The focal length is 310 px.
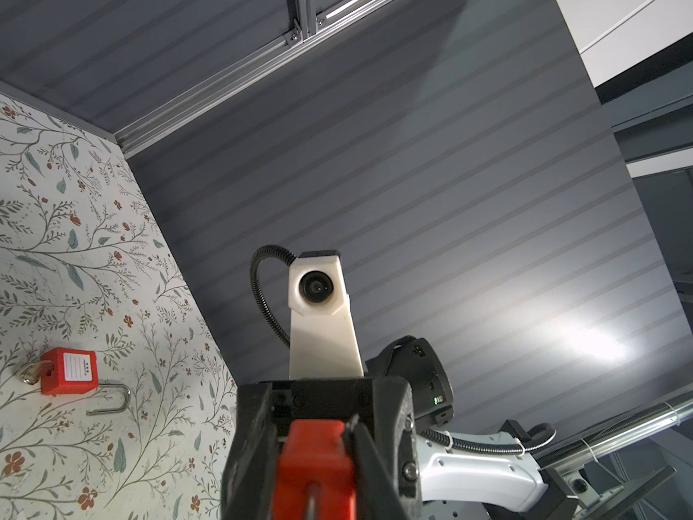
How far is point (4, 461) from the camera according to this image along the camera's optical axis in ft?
0.720

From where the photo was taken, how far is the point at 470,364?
0.740m

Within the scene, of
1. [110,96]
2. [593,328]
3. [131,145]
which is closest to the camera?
[110,96]

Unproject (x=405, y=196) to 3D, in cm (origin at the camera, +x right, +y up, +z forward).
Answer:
(12.4, 12.9, 70.4)

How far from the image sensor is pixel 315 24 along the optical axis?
0.625 m

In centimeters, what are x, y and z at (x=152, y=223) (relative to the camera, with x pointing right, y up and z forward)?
(-39.4, 6.9, 59.5)

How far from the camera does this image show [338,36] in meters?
0.670

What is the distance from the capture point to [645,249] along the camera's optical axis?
73.9 cm

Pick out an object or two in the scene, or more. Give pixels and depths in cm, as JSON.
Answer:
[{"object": "red padlock", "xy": [314, 472], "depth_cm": 7.7}]

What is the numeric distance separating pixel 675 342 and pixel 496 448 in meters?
0.659

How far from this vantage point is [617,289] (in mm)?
744

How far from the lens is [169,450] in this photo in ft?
1.279

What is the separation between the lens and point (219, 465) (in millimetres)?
479

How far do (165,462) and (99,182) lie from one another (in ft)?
1.392

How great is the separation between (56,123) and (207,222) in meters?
0.300

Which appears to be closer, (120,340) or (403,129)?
(120,340)

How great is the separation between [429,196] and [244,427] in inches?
25.12

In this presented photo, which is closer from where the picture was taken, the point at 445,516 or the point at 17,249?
the point at 17,249
